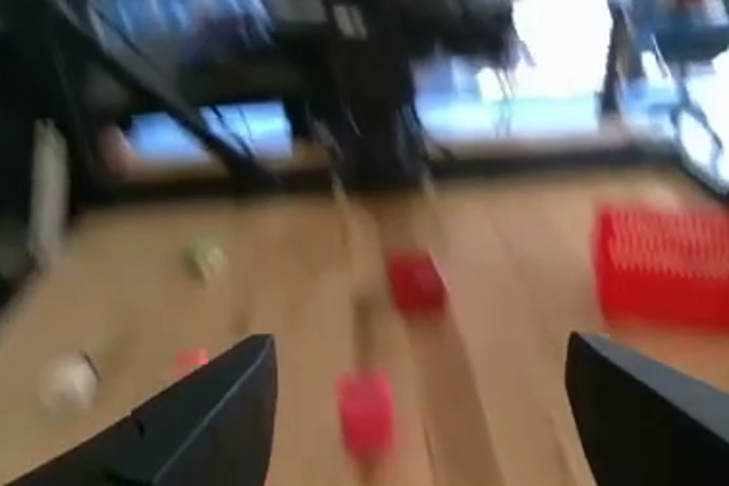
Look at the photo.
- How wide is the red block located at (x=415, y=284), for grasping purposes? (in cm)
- 4.3 cm
